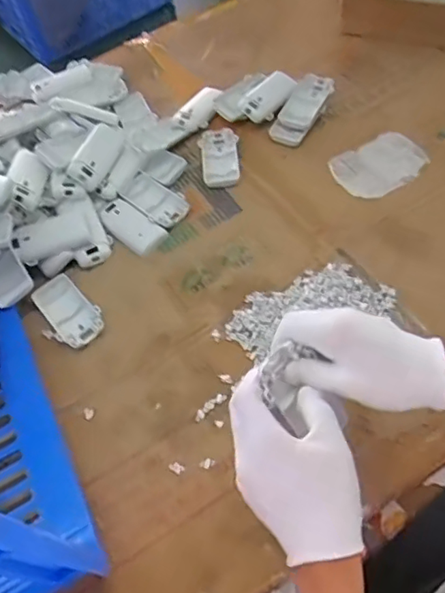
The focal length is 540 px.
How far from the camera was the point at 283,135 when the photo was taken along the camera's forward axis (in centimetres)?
68.4

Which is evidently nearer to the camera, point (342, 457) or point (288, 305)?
point (342, 457)

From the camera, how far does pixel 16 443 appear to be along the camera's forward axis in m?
0.512

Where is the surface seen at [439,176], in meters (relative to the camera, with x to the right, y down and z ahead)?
(0.257, -0.142, 0.634)

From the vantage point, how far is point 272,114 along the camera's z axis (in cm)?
69.0

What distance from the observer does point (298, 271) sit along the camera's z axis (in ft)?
1.971

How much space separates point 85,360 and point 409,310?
0.339 metres

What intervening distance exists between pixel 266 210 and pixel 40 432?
341mm

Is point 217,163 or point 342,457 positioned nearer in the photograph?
point 342,457

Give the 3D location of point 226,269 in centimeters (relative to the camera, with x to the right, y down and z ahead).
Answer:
(0.5, -3.1, 60.9)

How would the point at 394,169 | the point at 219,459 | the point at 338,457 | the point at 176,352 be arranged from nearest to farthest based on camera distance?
the point at 338,457 → the point at 219,459 → the point at 176,352 → the point at 394,169

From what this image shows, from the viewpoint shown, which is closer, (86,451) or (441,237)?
(86,451)

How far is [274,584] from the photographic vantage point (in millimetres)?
461

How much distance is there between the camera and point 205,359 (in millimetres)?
563

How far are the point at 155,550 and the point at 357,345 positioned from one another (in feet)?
0.825

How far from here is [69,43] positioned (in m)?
1.747

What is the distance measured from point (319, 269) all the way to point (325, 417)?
237 millimetres

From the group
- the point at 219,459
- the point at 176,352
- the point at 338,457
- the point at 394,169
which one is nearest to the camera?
the point at 338,457

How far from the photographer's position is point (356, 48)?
2.468 feet

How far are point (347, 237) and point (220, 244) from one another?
0.470 ft

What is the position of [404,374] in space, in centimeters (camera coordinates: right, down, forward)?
(13.1, 5.6, 39.7)

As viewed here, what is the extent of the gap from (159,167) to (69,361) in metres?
0.264

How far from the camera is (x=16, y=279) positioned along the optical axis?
584 millimetres
